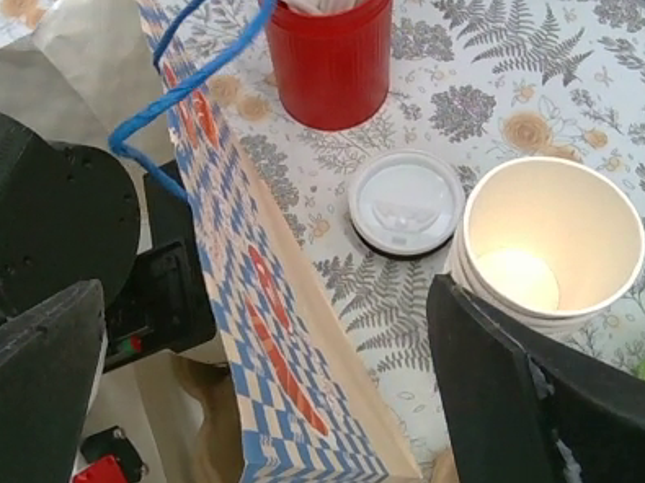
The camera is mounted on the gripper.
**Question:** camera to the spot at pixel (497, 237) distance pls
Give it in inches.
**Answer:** 16.5in or so.

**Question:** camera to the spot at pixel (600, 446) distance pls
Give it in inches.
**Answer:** 3.0in or so.

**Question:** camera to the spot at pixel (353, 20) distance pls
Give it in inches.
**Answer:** 18.4in or so.

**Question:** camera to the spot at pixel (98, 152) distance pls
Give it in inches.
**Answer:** 7.2in or so.

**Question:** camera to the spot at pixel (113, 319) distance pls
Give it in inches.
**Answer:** 10.9in or so.

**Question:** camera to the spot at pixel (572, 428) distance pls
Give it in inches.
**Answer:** 3.2in or so.

